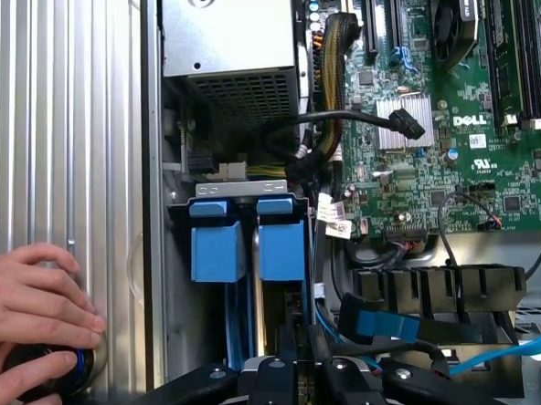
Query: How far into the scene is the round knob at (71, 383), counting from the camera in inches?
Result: 12.1 in.
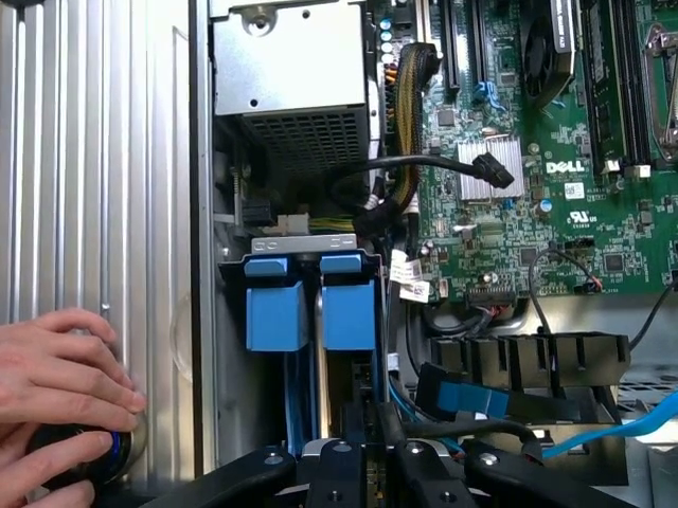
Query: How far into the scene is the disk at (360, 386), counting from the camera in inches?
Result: 6.8 in.
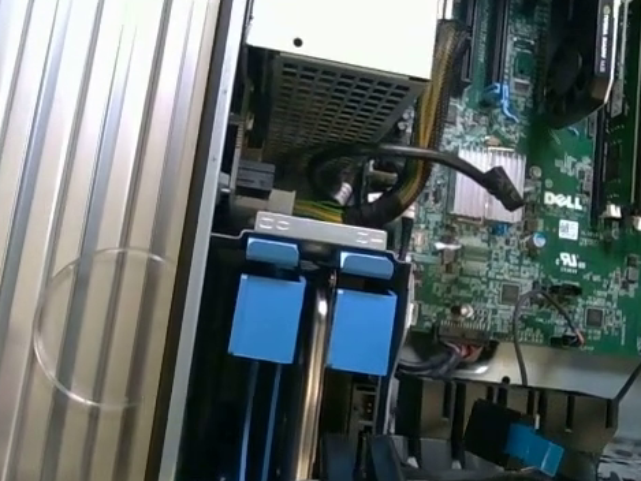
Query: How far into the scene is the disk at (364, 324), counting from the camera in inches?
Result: 7.0 in.
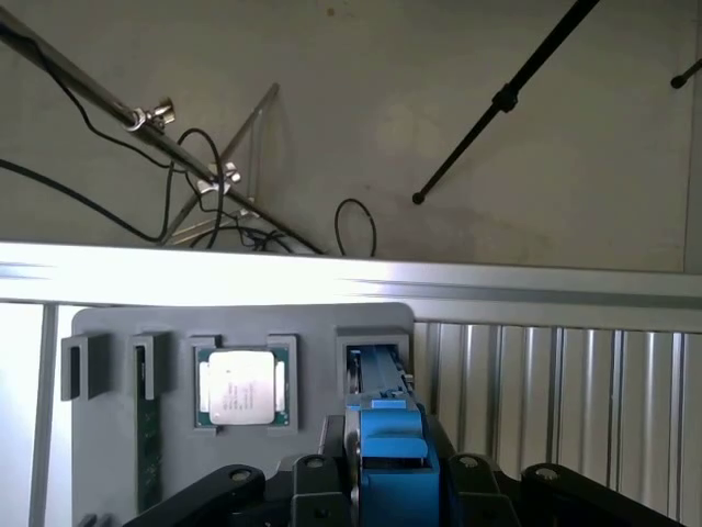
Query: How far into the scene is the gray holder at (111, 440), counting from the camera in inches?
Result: 10.0 in.
